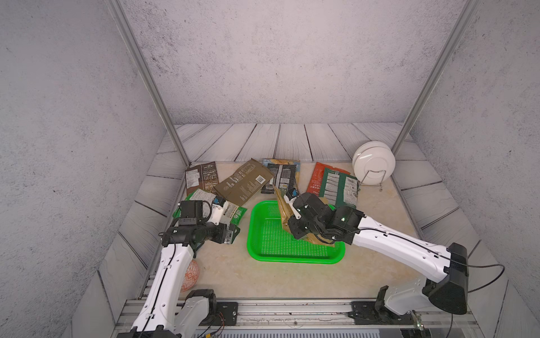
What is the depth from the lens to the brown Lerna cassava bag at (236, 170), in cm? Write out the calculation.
Opposite edges: (219, 183), (252, 157)
True size ≈ 23.0 cm
Size in the image = √((252 - 219)² + (183 - 157)²) = 42 px
Focal length ≈ 210 px
Depth = focal length · true size / size in the image = 210 · 23.0 / 42 = 115.0 cm
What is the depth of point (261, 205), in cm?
92.5
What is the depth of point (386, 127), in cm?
109.4
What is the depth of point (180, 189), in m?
1.173
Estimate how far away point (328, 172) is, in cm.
114.6
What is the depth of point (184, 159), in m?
1.227
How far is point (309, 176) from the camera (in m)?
1.163
